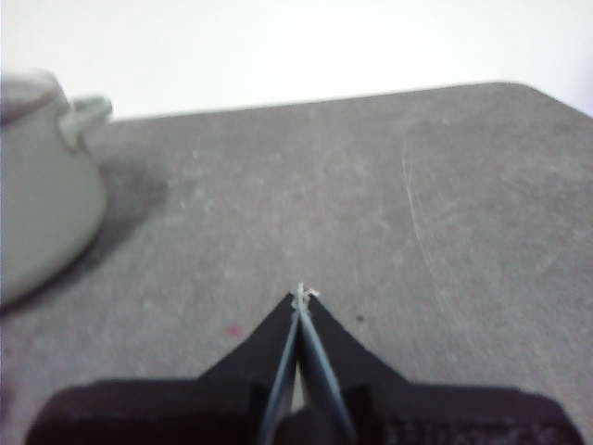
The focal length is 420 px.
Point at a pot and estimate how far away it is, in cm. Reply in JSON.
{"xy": [42, 185], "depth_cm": 31.5}
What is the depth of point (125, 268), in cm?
36.5
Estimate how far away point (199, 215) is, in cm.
43.5
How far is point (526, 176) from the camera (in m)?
0.449
